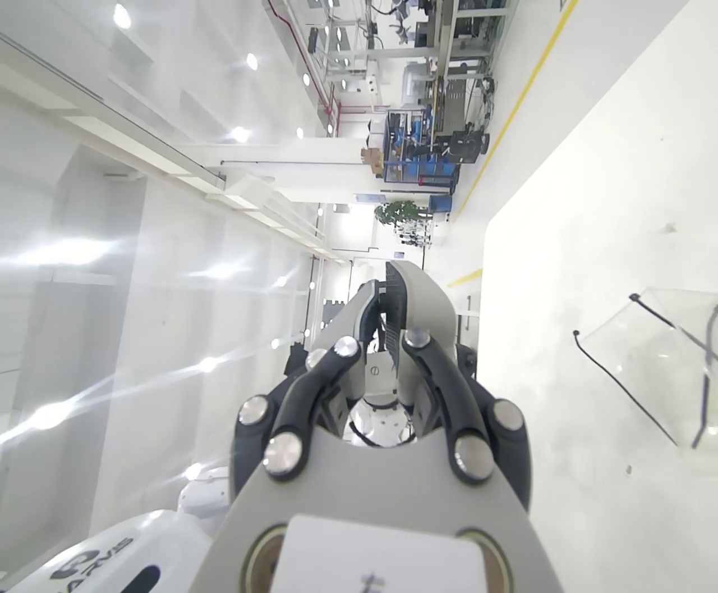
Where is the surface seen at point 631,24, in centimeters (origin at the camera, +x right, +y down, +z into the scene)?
(112.9, -113.7, 110.7)

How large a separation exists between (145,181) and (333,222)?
13.452 feet

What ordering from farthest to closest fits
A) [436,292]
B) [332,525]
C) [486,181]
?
[486,181], [436,292], [332,525]

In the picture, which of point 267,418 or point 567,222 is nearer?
point 267,418

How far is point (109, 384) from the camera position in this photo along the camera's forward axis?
329.4 cm

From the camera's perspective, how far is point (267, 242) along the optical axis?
229.44 inches

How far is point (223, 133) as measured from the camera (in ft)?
15.277

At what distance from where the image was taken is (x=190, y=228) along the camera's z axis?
428.7 centimetres

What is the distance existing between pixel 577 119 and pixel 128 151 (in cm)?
517.2

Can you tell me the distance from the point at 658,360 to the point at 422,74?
4543mm

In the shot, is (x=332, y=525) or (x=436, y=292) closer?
(x=332, y=525)

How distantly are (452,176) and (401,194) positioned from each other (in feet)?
3.459

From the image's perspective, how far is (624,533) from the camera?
205 mm

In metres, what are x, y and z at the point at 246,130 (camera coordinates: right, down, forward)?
(-2.650, -2.901, 4.924)

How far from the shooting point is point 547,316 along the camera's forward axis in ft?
1.166

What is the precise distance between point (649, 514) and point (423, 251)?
6715 millimetres

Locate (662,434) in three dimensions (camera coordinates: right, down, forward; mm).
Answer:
(212, 118, 187)

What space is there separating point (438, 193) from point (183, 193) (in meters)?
4.552

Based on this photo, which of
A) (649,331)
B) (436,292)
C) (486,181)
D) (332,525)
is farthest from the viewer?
(486,181)

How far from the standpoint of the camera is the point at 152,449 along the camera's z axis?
148.73 inches

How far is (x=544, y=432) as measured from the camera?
33.3 centimetres

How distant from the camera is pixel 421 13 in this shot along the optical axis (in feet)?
10.852

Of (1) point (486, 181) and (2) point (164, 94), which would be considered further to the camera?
(2) point (164, 94)
